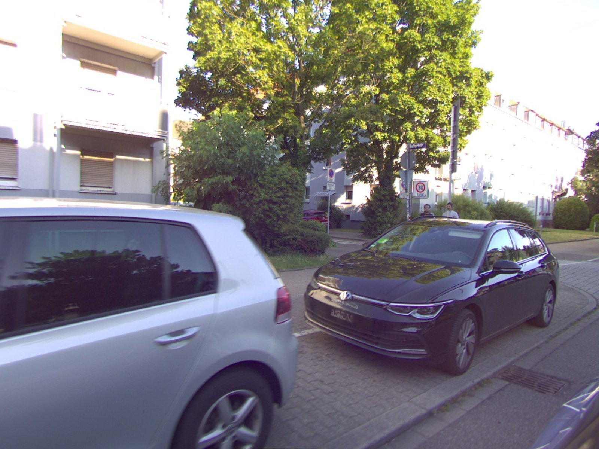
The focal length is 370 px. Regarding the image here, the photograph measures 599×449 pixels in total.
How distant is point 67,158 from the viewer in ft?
37.2

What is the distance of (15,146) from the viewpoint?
1065cm

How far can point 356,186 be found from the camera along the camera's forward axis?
29471 mm

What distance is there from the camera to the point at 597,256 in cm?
1474

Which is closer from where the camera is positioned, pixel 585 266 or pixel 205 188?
pixel 205 188

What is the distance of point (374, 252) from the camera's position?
4720 millimetres

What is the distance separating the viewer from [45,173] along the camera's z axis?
432 inches

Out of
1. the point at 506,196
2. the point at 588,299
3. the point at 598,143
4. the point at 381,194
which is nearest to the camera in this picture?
the point at 588,299

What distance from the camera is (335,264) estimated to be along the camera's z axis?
4.43m

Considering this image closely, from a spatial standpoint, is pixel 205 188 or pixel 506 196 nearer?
pixel 205 188

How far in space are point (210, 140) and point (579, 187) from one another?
5036 cm

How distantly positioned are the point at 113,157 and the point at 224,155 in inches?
181

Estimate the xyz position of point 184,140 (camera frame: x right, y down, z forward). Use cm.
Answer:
(-360, -252, 1138)

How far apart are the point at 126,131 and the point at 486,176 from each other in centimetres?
3043

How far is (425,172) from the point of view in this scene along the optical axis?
25608 millimetres

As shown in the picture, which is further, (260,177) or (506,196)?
(506,196)

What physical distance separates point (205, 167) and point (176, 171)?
1.97m

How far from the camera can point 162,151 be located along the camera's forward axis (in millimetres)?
11292

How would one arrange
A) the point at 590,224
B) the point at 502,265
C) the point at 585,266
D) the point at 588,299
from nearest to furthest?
the point at 502,265, the point at 588,299, the point at 585,266, the point at 590,224

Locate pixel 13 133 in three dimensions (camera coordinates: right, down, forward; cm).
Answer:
(-837, -258, 1037)

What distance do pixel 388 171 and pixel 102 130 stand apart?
1415 centimetres

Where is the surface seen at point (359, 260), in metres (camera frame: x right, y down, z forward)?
(0.68, 0.39, 4.31)

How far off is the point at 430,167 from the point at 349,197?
6994 mm
